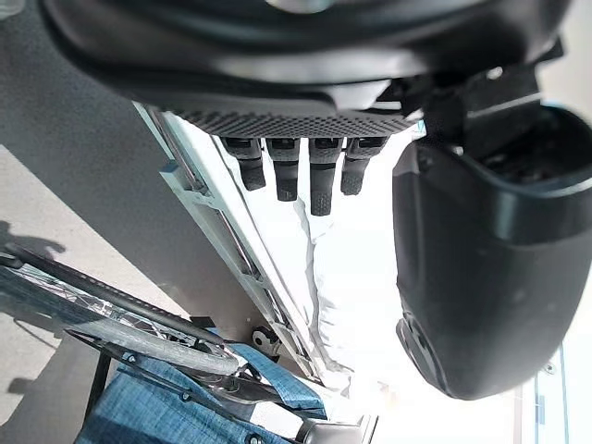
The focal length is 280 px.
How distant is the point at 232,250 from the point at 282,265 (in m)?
0.094

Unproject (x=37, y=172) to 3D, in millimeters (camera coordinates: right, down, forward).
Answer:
(-552, -123, 566)

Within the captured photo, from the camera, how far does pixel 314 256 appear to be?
1.565ft

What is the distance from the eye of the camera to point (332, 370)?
2.403 ft

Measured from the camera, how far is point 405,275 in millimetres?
73

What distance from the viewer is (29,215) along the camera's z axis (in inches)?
22.99

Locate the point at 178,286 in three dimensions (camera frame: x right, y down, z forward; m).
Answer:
(-0.404, 0.163, 0.861)

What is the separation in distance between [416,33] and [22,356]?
0.901 metres

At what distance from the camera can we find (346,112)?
0.222 ft

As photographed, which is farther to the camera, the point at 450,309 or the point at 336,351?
the point at 336,351

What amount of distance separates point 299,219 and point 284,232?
30 mm

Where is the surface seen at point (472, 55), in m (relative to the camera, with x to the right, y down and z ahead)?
(0.028, -0.031, 0.049)

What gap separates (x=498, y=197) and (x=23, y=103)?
0.779 m

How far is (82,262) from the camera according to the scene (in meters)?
0.677

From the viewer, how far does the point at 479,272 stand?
0.056 metres

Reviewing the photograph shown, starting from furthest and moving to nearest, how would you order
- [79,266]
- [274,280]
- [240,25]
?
[79,266], [274,280], [240,25]

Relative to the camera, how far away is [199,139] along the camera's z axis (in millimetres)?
304

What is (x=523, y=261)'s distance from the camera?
51 millimetres

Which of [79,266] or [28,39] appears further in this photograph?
[79,266]

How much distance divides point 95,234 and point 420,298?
80.6cm

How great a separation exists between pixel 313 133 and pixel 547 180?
0.056m

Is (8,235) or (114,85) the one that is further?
(8,235)

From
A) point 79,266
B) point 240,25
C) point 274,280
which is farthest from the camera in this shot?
point 79,266
